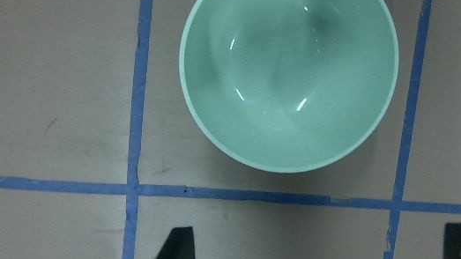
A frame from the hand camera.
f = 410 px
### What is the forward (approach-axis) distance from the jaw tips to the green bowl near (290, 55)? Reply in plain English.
The along-axis distance from the fingertips to the green bowl near (290, 55) works out to 19.5 cm.

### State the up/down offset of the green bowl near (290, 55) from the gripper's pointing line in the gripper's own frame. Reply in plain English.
The vertical component of the green bowl near (290, 55)'s offset from the gripper axis, in the wrist image, is 6.3 cm up.

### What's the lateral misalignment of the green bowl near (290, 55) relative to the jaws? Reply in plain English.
The side offset from the fingertips to the green bowl near (290, 55) works out to 0.9 cm to the left.

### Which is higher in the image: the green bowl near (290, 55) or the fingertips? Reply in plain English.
The green bowl near (290, 55) is higher in the image.

